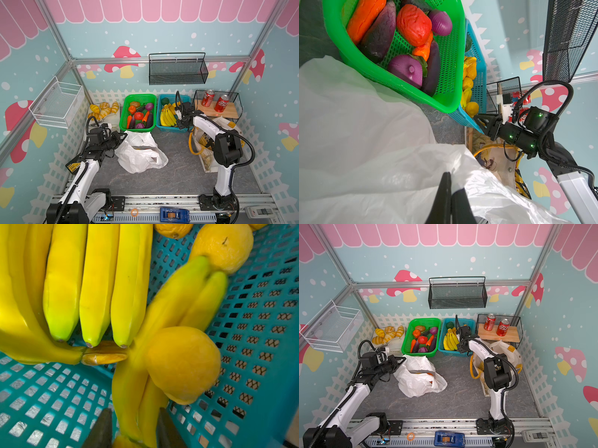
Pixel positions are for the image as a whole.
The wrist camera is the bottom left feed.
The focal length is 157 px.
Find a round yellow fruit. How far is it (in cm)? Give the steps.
Pixel: (183, 363)
Endpoints: (158, 387), (207, 335)
Apparent size = sqrt((207 - 158)^2 + (387 - 335)^2) = 71 px
Physical size: about 5.1 cm
Depth = focal length * physical size / apparent size = 157 * 5.1 / 71 = 11.3 cm
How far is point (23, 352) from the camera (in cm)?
12.1
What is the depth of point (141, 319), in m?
0.143
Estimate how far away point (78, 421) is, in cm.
11.5
